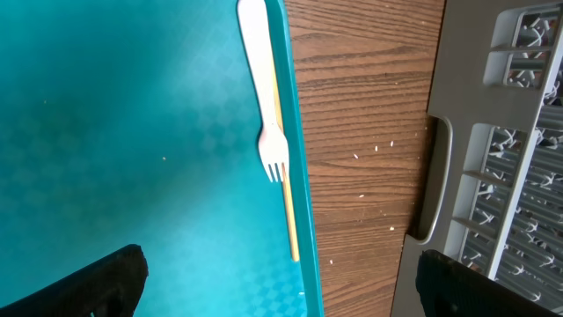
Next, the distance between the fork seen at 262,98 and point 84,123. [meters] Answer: 0.136 meters.
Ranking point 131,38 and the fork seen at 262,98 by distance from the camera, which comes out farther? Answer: The fork seen at 262,98.
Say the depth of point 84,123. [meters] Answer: 0.209 meters.
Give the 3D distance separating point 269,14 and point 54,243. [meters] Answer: 0.249 meters.
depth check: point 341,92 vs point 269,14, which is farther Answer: Point 341,92.
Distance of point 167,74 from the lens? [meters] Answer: 0.218 meters.
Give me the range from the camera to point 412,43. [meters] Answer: 0.283 meters.
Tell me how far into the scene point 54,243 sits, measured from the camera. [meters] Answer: 0.227 meters.
